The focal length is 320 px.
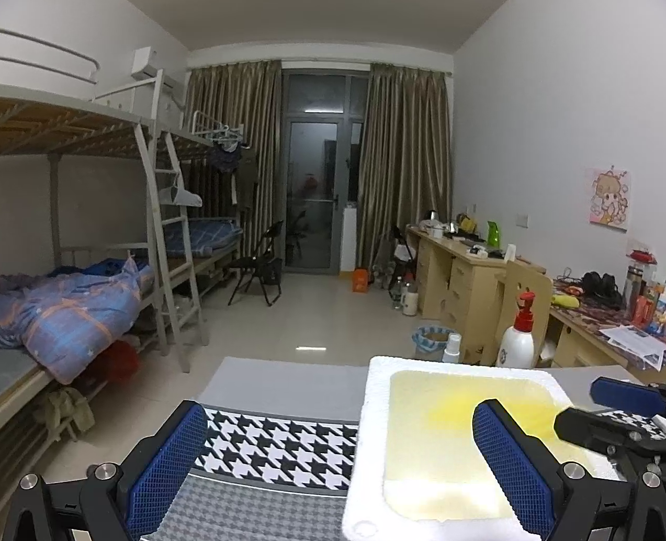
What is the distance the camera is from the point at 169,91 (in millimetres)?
3105

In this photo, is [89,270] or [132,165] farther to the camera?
[132,165]

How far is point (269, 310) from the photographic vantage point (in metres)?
2.823

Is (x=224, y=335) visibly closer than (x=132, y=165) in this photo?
Yes

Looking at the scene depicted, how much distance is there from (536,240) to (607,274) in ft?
2.866

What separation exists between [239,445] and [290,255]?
12.507ft

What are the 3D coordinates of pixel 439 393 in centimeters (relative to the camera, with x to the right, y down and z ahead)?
(8.8, 9.9, 24.0)

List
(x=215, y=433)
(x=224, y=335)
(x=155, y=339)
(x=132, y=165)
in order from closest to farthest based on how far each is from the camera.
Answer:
(x=215, y=433), (x=155, y=339), (x=224, y=335), (x=132, y=165)

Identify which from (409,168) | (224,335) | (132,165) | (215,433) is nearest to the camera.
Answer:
(215,433)

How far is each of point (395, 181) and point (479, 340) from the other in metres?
2.420

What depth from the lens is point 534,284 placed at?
109.8 centimetres

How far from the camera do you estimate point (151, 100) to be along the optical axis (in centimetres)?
282.4

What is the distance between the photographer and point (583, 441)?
4.03 inches

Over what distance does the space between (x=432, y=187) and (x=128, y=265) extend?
10.940ft

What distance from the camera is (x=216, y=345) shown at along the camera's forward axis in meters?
2.135

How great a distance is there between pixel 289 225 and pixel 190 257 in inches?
84.44

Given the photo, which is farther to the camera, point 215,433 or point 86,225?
point 86,225

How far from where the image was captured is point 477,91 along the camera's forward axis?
278.7 cm

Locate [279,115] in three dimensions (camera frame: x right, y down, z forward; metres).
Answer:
(-0.643, -1.887, 3.565)

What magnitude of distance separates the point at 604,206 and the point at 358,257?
2.898 m

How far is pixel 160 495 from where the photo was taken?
0.064 m

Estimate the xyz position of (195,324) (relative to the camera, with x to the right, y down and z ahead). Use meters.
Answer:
(-1.122, 0.415, 2.446)

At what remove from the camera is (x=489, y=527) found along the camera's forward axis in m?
0.101
